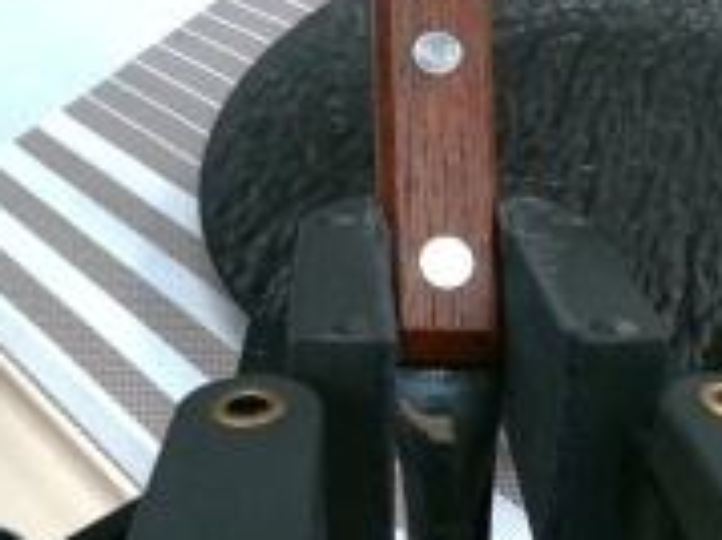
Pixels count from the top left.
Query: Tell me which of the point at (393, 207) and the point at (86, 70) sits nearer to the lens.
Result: the point at (393, 207)
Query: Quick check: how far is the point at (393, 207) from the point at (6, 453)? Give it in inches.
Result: 7.4 inches
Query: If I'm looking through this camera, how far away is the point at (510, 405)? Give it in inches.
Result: 3.5 inches
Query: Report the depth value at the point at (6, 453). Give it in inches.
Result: 9.5 inches
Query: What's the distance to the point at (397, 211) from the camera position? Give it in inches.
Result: 3.6 inches
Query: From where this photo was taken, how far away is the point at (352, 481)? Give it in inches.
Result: 3.0 inches
